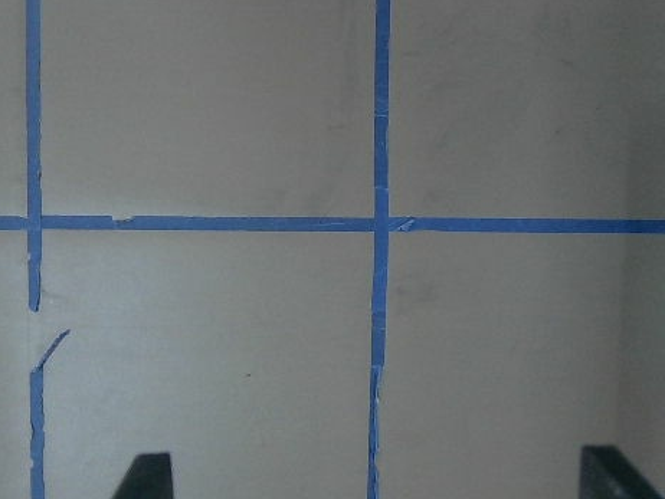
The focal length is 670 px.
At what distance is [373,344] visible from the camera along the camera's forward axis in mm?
484

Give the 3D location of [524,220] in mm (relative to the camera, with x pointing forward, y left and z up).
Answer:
(475, -137, 21)

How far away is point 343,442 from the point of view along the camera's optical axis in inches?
19.34

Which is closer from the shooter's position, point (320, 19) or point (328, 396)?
point (320, 19)

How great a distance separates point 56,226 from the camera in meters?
0.472

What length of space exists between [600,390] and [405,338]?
147 millimetres

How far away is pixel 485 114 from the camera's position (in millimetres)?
466

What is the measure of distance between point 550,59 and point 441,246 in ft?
0.499

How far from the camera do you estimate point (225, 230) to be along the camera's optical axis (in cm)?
47.4

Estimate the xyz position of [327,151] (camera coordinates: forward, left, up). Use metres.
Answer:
(0.468, 0.004, 0.069)

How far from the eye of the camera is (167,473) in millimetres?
142

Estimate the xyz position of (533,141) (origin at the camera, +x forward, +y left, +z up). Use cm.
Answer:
(46.8, -14.2, 7.6)

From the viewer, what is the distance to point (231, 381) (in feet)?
1.594

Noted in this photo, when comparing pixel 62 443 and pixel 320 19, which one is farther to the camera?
pixel 62 443

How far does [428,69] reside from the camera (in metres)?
0.462

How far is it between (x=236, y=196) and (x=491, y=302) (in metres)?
0.198

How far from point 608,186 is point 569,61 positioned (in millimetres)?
93

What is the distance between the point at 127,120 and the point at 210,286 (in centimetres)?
13.2

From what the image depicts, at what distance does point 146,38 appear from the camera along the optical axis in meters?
0.458

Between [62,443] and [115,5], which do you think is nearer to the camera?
[115,5]

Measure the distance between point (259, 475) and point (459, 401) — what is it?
0.155 meters
